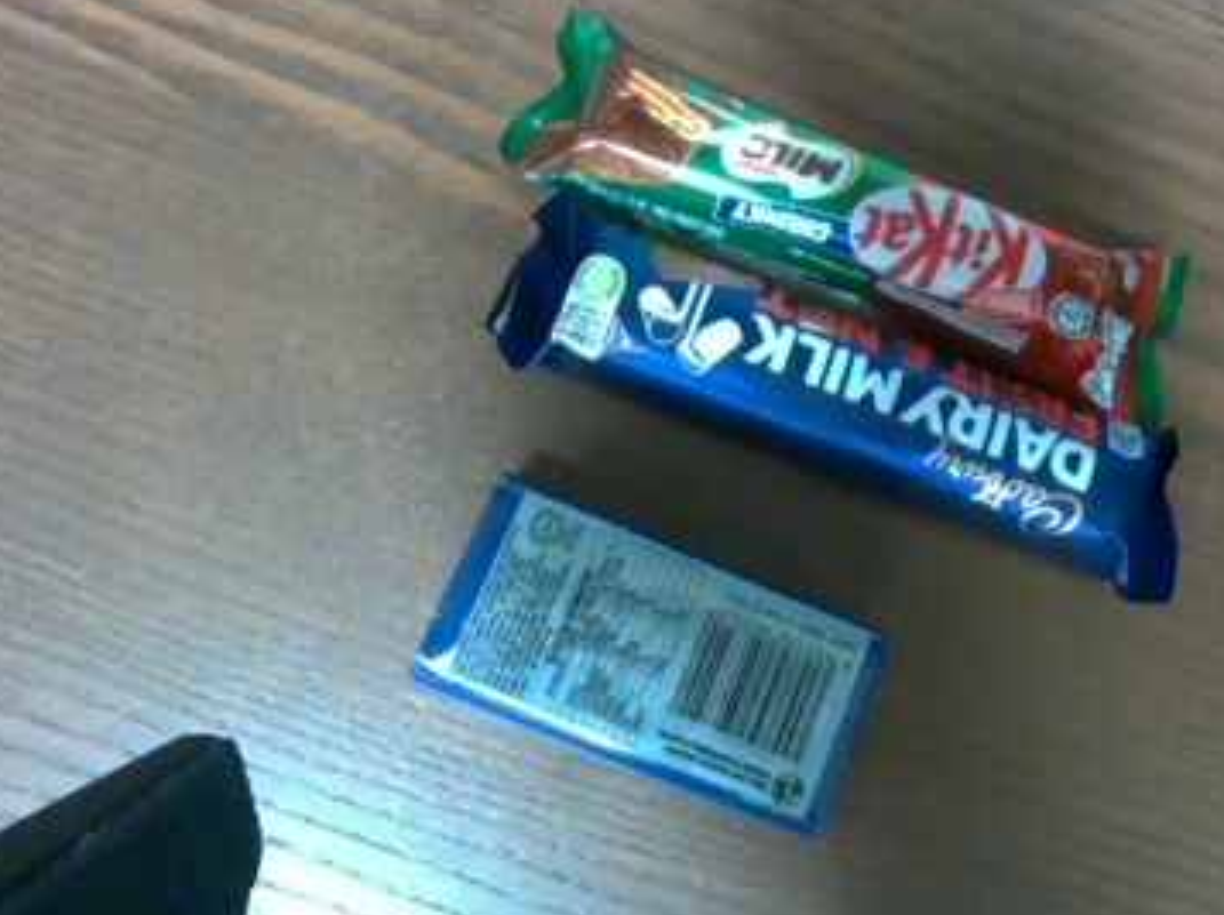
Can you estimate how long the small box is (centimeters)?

7.5 centimetres

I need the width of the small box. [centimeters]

3.7 centimetres

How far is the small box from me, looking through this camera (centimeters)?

19.5 centimetres

